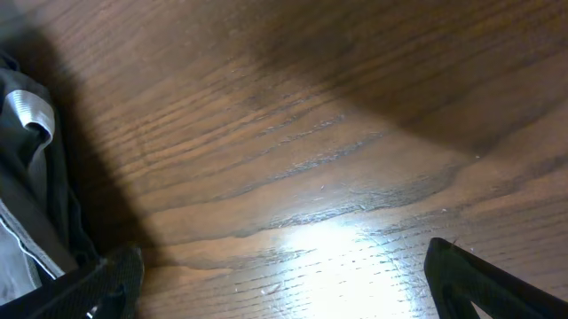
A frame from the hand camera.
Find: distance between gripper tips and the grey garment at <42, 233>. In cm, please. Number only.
15.5
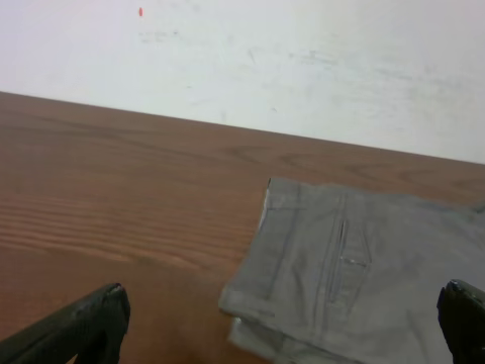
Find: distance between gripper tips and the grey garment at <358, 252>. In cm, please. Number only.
28.8
